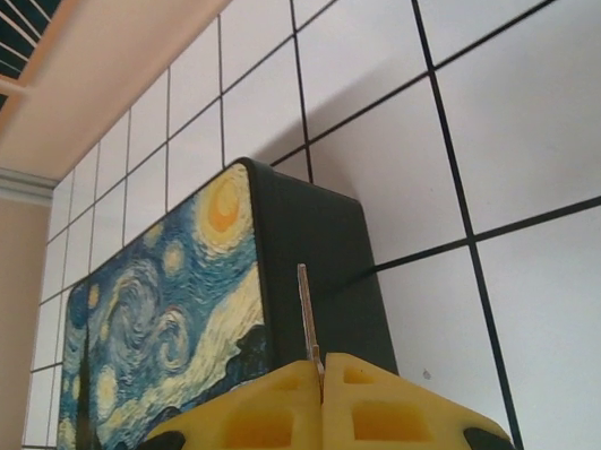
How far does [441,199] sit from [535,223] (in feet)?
0.159

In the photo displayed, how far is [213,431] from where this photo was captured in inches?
2.57

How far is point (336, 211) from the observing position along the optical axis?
244 millimetres

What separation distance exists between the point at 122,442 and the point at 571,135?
10.76 inches

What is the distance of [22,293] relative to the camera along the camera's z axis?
0.745 m

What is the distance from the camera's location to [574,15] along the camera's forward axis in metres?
0.196

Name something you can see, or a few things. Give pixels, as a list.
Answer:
- thin grey metal key [307, 314]

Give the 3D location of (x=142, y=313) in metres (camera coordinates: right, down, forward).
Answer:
(-0.091, 0.051, 0.259)

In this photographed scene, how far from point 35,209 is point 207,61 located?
538 millimetres

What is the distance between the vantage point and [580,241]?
179 mm

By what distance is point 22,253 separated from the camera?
76.5 cm

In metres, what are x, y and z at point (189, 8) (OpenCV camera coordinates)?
(-0.119, -0.233, 0.477)

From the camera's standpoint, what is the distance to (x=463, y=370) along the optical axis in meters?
0.205

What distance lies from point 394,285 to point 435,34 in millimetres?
144

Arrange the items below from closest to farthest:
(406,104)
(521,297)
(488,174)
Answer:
(521,297) < (488,174) < (406,104)

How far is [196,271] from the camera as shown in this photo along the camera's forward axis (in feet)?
0.735

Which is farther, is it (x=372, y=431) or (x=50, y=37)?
(x=50, y=37)

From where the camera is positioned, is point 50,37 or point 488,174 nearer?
point 488,174
